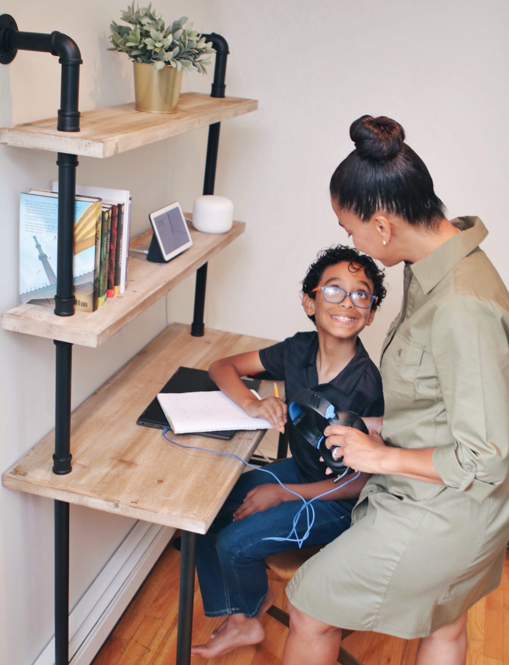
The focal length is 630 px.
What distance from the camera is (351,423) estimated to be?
58.7 inches

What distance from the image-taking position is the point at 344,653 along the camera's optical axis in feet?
6.05

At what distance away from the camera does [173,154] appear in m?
2.24

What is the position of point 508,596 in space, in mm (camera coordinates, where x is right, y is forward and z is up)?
(958, 2371, -994)

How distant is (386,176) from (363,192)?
0.05 metres

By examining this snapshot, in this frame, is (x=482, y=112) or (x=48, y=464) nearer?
(x=48, y=464)

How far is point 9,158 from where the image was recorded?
1.29 metres

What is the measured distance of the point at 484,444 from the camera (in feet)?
3.80

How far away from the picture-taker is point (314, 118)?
241 centimetres

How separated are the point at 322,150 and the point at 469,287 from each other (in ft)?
4.53

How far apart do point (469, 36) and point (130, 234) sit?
4.45 ft

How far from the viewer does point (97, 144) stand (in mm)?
1121

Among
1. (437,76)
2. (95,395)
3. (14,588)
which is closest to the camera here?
(14,588)

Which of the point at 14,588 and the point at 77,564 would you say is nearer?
the point at 14,588

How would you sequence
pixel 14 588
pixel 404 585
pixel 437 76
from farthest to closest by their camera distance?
pixel 437 76
pixel 14 588
pixel 404 585

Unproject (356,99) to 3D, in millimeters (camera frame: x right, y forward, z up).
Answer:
(382, 2348, 870)

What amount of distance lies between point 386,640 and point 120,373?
49.4 inches

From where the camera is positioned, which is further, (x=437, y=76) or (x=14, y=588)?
(x=437, y=76)

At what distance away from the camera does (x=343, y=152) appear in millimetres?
2426

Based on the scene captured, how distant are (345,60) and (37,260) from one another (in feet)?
5.01

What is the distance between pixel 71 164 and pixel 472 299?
79 cm

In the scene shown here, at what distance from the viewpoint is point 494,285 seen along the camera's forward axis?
1256 millimetres

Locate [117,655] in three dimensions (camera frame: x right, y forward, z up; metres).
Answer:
(-0.42, 1.94, -0.99)
